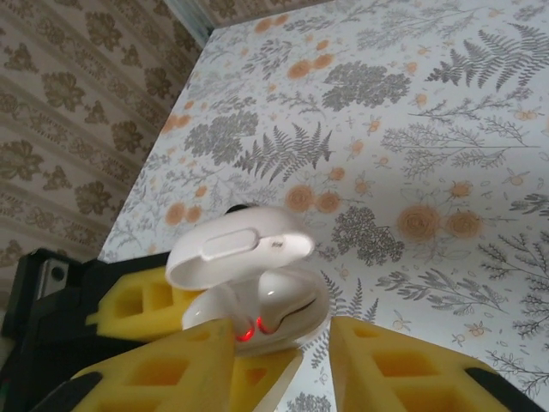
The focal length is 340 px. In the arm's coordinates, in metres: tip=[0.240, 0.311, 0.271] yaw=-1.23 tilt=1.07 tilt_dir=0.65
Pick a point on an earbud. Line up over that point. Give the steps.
Earbud: pixel (285, 292)
Spot straight below the gripper: (281, 333)
Error right in the image ≈ 0.003 m
Error up in the image ≈ 0.009 m
Image right, in the arm's axes = (cos(yaw), sin(yaw)) = (cos(-1.23), sin(-1.23)) = (0.334, -0.942)
Image up, in the arm's axes = (-sin(yaw), cos(yaw)) = (0.942, 0.334)
Move = error right * image right + error up * image up = 0.003 * (0.334, -0.942) + 0.009 * (0.942, 0.334) = (0.009, 0.000) m
Target = tip + move = (0.240, 0.311) + (0.009, 0.000) = (0.249, 0.311) m
Distance to move = sqrt(0.009^2 + 0.000^2) = 0.009 m
Lined up to begin with (within 0.02 m)? 0.009 < 0.02, so yes
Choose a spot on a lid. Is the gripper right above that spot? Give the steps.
Lid: pixel (252, 240)
Spot straight below the gripper: (281, 333)
Error right in the image ≈ 0.001 m
Error up in the image ≈ 0.021 m
Image right, in the arm's axes = (cos(yaw), sin(yaw)) = (cos(-1.23), sin(-1.23)) = (0.334, -0.942)
Image up, in the arm's axes = (-sin(yaw), cos(yaw)) = (0.942, 0.334)
Move = error right * image right + error up * image up = 0.001 * (0.334, -0.942) + 0.021 * (0.942, 0.334) = (0.020, 0.006) m
Target = tip + move = (0.240, 0.311) + (0.020, 0.006) = (0.260, 0.317) m
Distance to move = sqrt(0.020^2 + 0.006^2) = 0.021 m
Lined up (within 0.02 m)? 0.021 >= 0.02, so no
